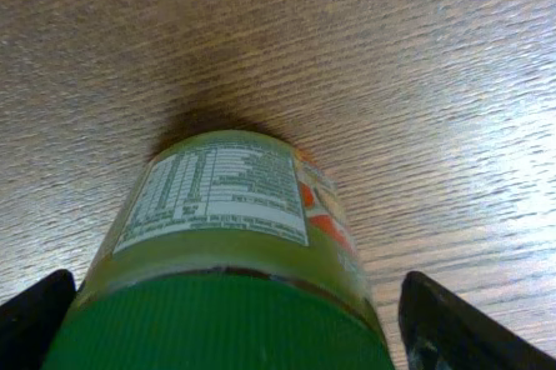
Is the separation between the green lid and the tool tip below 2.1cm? Nope.
